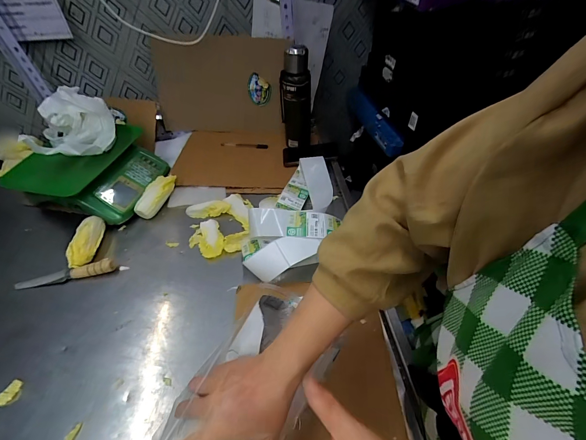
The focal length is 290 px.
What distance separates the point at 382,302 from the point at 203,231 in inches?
18.93

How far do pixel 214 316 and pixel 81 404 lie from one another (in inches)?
9.24

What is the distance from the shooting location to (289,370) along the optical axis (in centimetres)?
29.0

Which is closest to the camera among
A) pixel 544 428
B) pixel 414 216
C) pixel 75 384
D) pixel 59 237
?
pixel 544 428

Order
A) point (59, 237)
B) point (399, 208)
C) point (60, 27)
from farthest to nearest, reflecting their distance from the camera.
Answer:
point (60, 27) → point (59, 237) → point (399, 208)

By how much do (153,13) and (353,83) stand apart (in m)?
0.64

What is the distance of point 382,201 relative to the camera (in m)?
0.32

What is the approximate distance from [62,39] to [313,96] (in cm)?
72.7

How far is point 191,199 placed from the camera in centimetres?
77.1

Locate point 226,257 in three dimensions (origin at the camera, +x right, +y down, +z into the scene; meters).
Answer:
(-0.146, 0.082, 0.642)

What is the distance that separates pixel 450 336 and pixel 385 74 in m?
0.82

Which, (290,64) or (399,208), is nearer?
(399,208)

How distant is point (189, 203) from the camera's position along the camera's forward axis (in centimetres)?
76.7

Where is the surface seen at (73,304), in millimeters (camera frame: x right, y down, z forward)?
(-440, 169, 590)

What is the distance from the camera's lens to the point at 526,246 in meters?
0.21

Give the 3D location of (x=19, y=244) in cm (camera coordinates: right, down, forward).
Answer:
(-64.0, 5.7, 68.8)

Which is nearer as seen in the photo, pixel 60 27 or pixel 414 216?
pixel 414 216

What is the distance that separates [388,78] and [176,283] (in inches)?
31.60

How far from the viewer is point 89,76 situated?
878 millimetres

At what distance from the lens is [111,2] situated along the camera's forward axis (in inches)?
30.36

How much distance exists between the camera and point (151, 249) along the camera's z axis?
664mm

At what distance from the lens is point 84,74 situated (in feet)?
2.86

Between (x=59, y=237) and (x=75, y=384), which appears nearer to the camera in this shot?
(x=75, y=384)
